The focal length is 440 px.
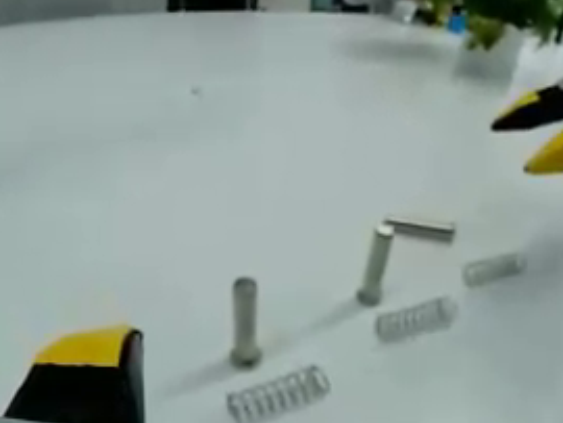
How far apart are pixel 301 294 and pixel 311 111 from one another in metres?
0.339

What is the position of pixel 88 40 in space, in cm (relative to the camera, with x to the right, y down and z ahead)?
(-41.2, -32.0, 79.7)

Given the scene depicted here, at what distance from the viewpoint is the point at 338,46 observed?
942 millimetres

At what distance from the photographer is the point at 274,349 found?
0.809 ft

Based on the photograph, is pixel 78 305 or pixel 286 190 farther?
pixel 286 190

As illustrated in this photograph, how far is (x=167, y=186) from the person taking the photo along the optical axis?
38.2 centimetres

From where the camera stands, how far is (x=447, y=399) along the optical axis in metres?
0.217

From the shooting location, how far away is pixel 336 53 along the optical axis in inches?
34.44

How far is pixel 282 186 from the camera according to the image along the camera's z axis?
40.0 centimetres

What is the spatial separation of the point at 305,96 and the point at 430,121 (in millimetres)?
180

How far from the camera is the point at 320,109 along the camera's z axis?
1.895 feet

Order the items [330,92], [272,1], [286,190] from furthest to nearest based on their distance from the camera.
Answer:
[272,1]
[330,92]
[286,190]

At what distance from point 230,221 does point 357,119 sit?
279 millimetres

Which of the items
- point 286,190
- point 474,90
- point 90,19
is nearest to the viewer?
point 286,190

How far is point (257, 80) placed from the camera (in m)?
0.660

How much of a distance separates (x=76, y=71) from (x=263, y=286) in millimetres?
527

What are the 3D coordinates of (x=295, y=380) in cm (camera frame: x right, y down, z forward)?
(0.3, 9.1, 22.7)

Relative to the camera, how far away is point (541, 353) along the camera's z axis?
0.781 ft

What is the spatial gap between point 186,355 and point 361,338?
0.336 feet

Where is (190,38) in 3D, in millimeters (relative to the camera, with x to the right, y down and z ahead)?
(-204, -351, 872)

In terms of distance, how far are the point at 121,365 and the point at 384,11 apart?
1.671m

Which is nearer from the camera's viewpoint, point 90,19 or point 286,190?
point 286,190

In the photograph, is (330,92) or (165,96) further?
(330,92)
